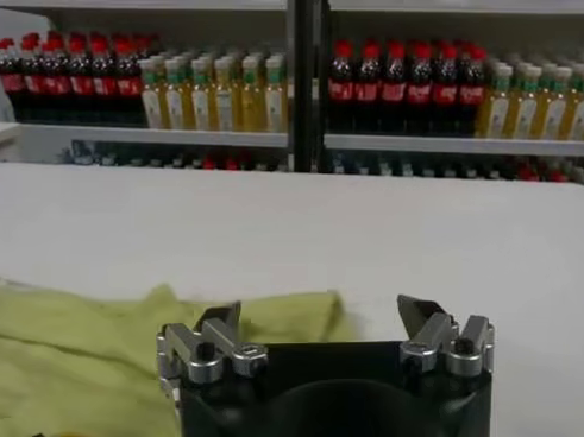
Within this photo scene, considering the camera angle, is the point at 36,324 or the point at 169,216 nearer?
the point at 36,324

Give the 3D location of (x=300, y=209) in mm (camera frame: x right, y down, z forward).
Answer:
(12, -12, 540)

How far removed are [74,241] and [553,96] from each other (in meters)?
1.15

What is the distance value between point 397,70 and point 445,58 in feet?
0.42

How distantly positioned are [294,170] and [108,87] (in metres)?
0.59

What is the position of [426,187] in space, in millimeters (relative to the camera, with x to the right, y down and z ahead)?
(211, -49, 609)

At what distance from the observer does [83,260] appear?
43.5 cm

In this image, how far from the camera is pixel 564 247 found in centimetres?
45.0

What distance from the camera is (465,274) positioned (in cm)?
40.4

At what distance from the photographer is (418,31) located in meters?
1.25

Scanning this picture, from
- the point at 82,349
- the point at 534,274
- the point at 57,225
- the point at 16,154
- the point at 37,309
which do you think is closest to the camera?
the point at 82,349

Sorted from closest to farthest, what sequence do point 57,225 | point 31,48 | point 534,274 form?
point 534,274 → point 57,225 → point 31,48

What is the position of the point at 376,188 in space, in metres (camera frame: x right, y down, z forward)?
(0.131, -0.047, 0.605)

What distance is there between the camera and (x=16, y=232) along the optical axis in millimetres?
493

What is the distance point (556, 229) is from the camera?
0.49 meters

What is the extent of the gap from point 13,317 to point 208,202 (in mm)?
270

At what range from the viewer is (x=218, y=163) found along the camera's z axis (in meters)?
1.30

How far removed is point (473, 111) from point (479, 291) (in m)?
0.84

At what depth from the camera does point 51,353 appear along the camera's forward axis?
316 millimetres

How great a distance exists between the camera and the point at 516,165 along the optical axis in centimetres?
122.6

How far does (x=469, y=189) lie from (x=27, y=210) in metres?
0.63

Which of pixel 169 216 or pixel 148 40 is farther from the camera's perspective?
pixel 148 40
